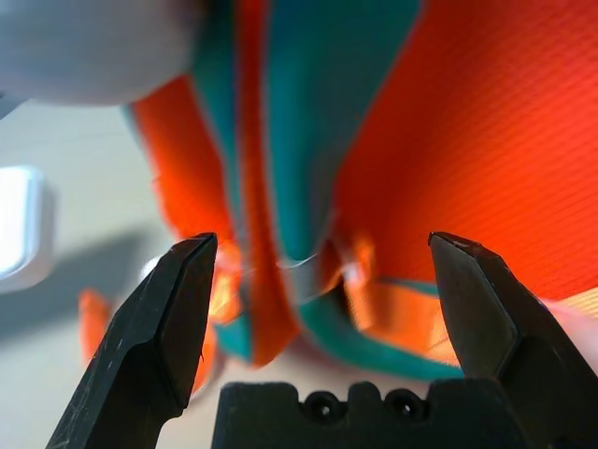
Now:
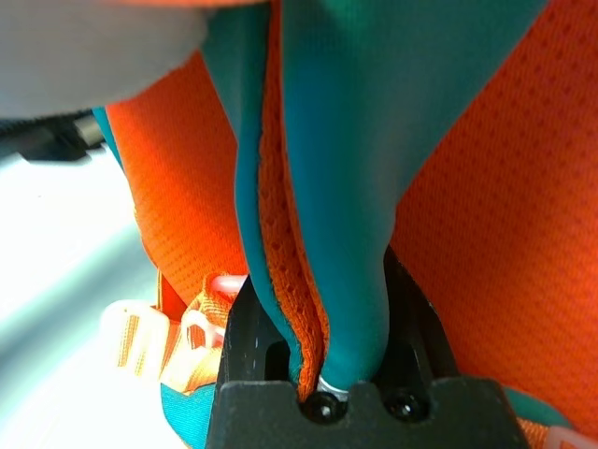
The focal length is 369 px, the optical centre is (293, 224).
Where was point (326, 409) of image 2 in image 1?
on the gripper
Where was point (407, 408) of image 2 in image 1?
on the gripper
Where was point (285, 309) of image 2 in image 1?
moved
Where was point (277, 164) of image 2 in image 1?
moved
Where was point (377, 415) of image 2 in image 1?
on the gripper
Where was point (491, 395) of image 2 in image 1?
on the gripper
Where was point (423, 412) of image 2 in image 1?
on the gripper
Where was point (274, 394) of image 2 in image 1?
on the gripper
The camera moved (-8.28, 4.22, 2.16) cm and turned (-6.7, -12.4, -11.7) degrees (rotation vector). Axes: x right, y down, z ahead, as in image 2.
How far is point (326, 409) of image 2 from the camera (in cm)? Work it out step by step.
Same point in image 1: it moves with the camera, so can't triangulate
Estimated depth ≈ 6.5 cm
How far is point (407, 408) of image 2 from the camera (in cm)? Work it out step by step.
Same point in image 1: it moves with the camera, so can't triangulate
Estimated depth ≈ 6.3 cm
